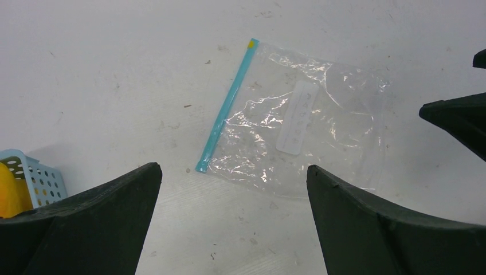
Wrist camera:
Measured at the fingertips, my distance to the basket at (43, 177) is 0.306 metres.
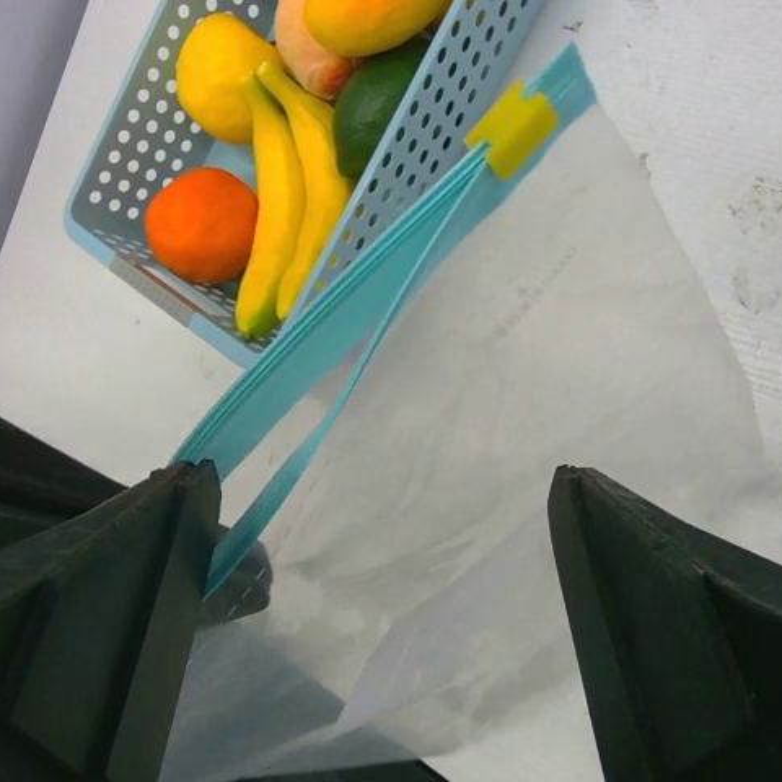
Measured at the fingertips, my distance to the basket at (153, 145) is 0.420 metres.
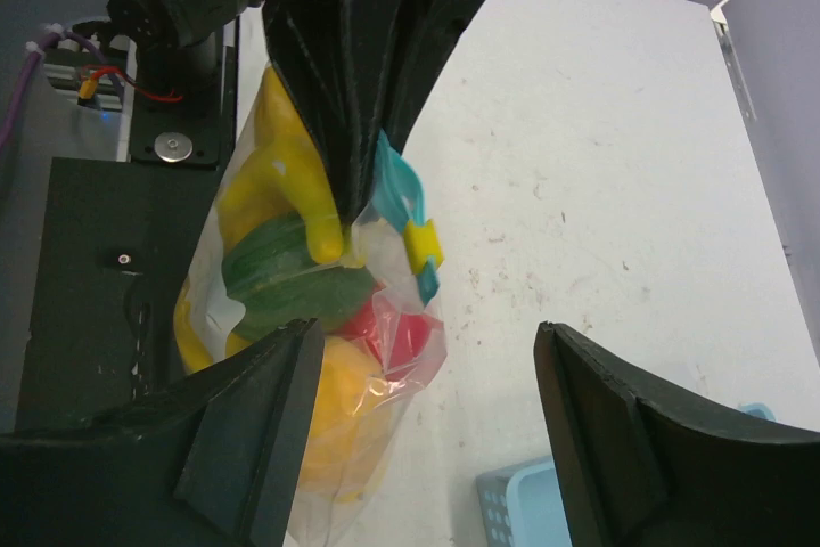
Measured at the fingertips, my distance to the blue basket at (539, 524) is 0.369 metres.
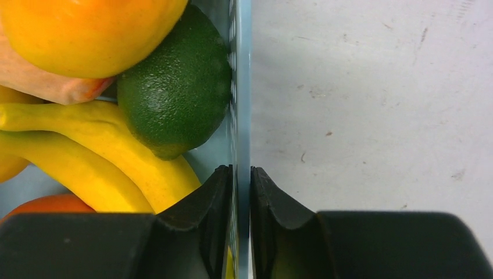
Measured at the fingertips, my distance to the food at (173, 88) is 0.059 metres.
